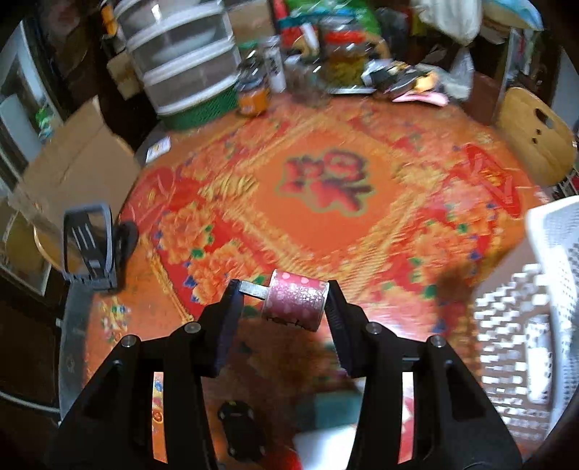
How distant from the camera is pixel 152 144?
46.8 centimetres

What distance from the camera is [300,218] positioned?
0.878 ft

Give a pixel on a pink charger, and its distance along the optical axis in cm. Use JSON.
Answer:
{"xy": [295, 302], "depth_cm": 10.4}

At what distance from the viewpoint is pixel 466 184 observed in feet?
0.817

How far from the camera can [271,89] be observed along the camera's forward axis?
469 mm

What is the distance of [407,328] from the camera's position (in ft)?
0.572

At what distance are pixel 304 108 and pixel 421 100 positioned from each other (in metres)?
0.276

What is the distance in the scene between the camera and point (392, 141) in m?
0.322

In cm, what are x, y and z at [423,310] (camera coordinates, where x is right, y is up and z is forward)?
(14.1, -8.3, 18.0)

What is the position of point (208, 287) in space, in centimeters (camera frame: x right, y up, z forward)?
(-8.4, -6.8, 23.7)

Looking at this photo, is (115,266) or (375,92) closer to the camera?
(115,266)

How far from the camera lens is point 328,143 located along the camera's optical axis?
1.113 feet

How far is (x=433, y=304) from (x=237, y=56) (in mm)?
604

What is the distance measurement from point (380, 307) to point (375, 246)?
69 millimetres

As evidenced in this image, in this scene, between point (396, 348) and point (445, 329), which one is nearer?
point (396, 348)

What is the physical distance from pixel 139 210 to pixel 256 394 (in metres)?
0.341

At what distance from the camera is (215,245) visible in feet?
0.877

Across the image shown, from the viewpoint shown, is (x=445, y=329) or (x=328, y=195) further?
(x=328, y=195)
